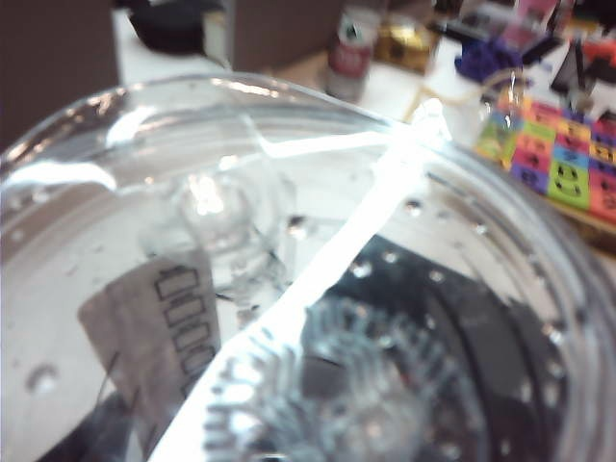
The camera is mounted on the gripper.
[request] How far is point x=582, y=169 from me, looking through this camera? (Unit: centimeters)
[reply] 58.3 cm.
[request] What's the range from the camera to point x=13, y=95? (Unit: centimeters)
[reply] 42.9 cm.
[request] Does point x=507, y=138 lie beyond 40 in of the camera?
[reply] Nope.
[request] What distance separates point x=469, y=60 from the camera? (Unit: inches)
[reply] 36.9 in.
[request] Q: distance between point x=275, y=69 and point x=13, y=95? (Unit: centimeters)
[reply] 46.5 cm.
